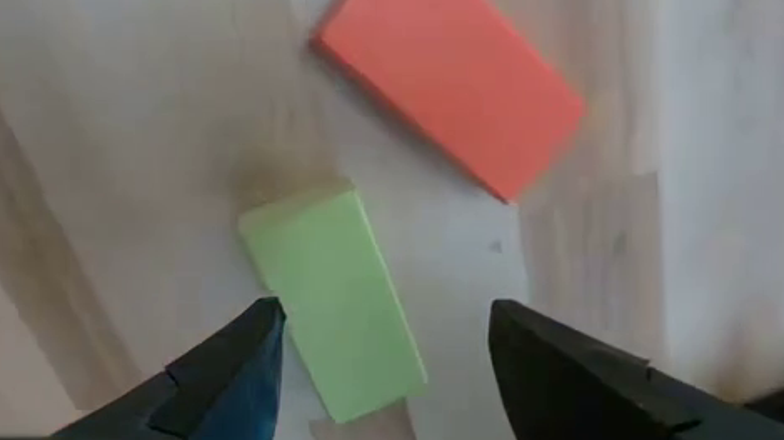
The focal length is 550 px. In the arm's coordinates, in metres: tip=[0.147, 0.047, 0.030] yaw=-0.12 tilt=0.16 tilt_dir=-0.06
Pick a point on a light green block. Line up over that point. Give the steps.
Light green block: at (332, 300)
Going straight down, the gripper lands at: (367, 272)
Error right in the picture ~ -0.009 m
Error up in the picture ~ -0.007 m
Picture right, in the arm's axes = (cos(yaw), sin(yaw)) = (cos(-0.12), sin(-0.12)) = (0.993, -0.120)
Picture up, in the arm's axes = (-sin(yaw), cos(yaw)) = (0.120, 0.993)
Move = error right * picture right + error up * picture up = -0.009 * (0.993, -0.120) + (-0.007) * (0.120, 0.993) = (-0.010, -0.006) m
Target = tip + move = (0.147, 0.047) + (-0.010, -0.006) = (0.137, 0.041) m
Length of the move = sqrt((-0.010)**2 + (-0.006)**2) = 0.012 m
Already lined up (within 0.02 m)? 0.012 < 0.02, so yes
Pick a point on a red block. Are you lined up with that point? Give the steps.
Red block: at (449, 64)
Going straight down, the gripper lands at: (367, 272)
Error right in the picture ~ 0.017 m
Error up in the picture ~ 0.049 m
Picture right, in the arm's axes = (cos(yaw), sin(yaw)) = (cos(-0.12), sin(-0.12)) = (0.993, -0.120)
Picture up, in the arm's axes = (-sin(yaw), cos(yaw)) = (0.120, 0.993)
Move = error right * picture right + error up * picture up = 0.017 * (0.993, -0.120) + 0.049 * (0.120, 0.993) = (0.023, 0.047) m
Target = tip + move = (0.147, 0.047) + (0.023, 0.047) = (0.170, 0.094) m
Length of the move = sqrt(0.023**2 + 0.047**2) = 0.052 m
Lined up (within 0.02 m)? 0.052 >= 0.02, so no
